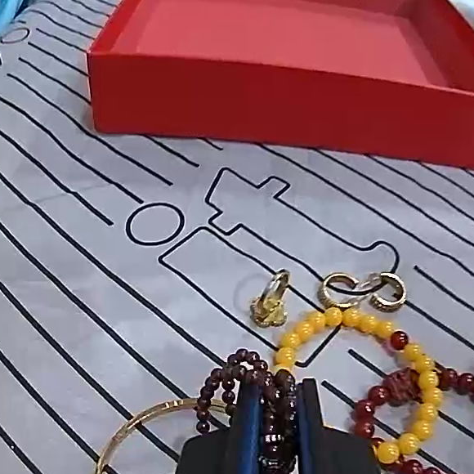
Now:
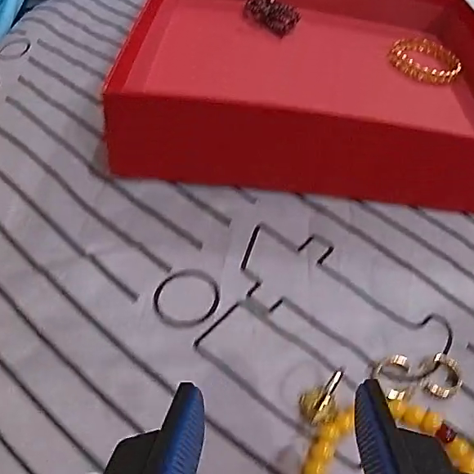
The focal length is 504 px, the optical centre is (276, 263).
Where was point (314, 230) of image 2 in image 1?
[274, 172]
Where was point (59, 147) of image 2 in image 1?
[52, 110]
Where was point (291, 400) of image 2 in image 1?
[243, 306]
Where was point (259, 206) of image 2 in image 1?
[225, 153]
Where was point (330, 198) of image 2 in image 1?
[291, 147]
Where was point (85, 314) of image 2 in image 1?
[66, 237]
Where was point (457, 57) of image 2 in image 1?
[424, 35]
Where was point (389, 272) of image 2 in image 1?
[341, 206]
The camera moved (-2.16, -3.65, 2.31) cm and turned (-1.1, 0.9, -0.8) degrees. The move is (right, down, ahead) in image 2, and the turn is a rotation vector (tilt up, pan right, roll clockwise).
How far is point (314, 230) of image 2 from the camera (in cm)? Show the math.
Same point in image 1: (274, 172)
Lens distortion: small
Without the rotation = (274, 172) rotated by (1.1, -0.9, 0.8) degrees = (267, 162)
Shift in y = 162 - 230 = -68 px
Pixels from centre = 162 - 263 = -101 px
Depth = (focal length * move down - pixels from centre * move ahead) / shift = (504 * (-3.65) - (-101) * 2.31) / (-68) = (-1839.6 - (-233.31)) / (-68) = -1606.29 / (-68) = 23.6 cm
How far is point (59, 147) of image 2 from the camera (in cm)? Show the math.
Same point in image 1: (52, 110)
Lens distortion: too large to triangulate
Depth by eye ~ 23.7 cm
